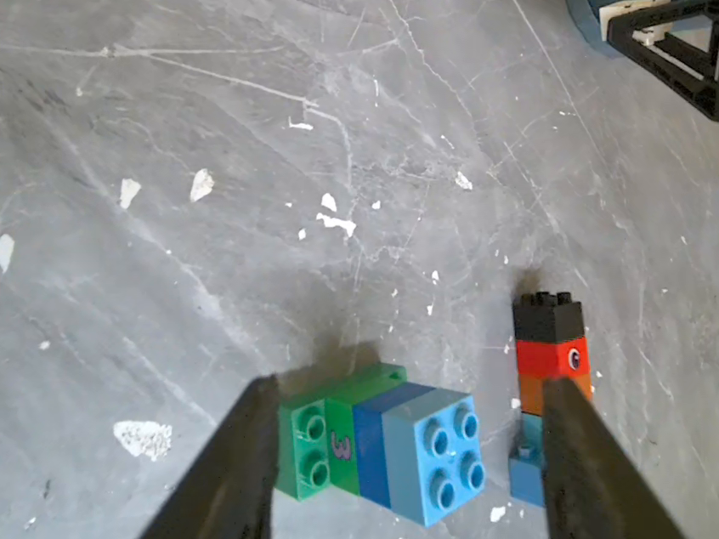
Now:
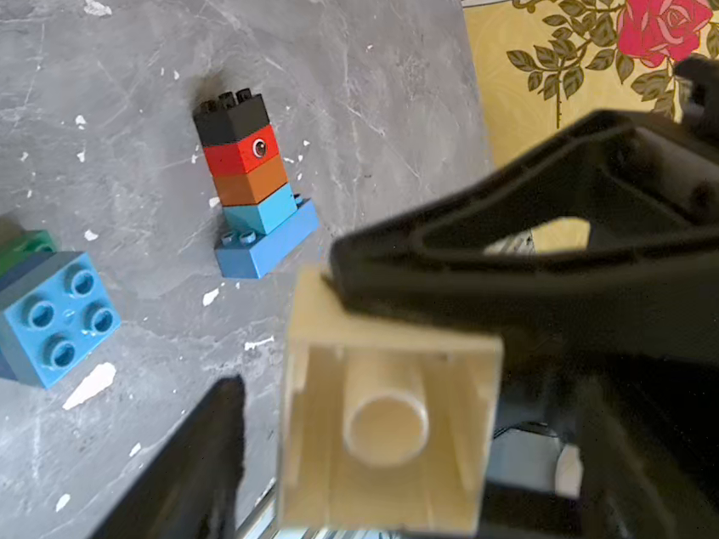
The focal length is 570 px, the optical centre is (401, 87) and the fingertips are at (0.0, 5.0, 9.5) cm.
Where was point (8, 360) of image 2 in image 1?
[390, 480]
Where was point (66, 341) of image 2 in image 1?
[448, 481]
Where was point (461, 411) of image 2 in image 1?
out of view
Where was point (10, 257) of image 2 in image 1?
[382, 380]
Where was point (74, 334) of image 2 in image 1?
[453, 477]
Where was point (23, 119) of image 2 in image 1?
[400, 259]
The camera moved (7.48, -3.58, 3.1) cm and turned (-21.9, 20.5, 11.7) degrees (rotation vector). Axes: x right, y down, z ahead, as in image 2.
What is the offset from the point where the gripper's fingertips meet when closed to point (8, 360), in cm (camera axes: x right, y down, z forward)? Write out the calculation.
Match in image 1: (390, 480)
Lens distortion: small
Corrected for the turn = (390, 480) rotated by (21.9, -20.5, -11.7) degrees = (247, 240)
Disparity in x = 247 - 8 = 239 px
Pixels from centre = 247 - 401 = -154 px
Depth = (focal length * move right - pixels from centre * move ahead) / disparity = (570 * 7.48 - (-154) * 3.1) / 239 = (4263.6 - (-477.4)) / 239 = 4741 / 239 = 19.8 cm
Right of the camera ≈ -13.7 cm
Down from the camera ≈ 8.9 cm
From the fingertips = (right, down, depth) - fingertips = (-13.7, 8.9, 19.8) - (0.0, 5.0, 9.5) = (-13.7, 3.9, 10.3) cm
Between the fingers? no
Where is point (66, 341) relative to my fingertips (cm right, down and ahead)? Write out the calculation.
Match in image 1: (448, 481)
Lens distortion: small
Corrected for the turn = (448, 481) rotated by (21.9, -20.5, -11.7) degrees = (297, 224)
Disparity in x = 297 - 66 = 231 px
Pixels from centre = 297 - 401 = -104 px
Depth = (focal length * move right - pixels from centre * move ahead) / disparity = (570 * 7.48 - (-104) * 3.1) / 231 = (4263.6 - (-322.4)) / 231 = 4586 / 231 = 19.9 cm
Right of the camera ≈ -11.8 cm
Down from the camera ≈ 8.3 cm
From the fingertips = (right, down, depth) - fingertips = (-11.8, 8.3, 19.9) - (0.0, 5.0, 9.5) = (-11.8, 3.3, 10.4) cm
Between the fingers? no
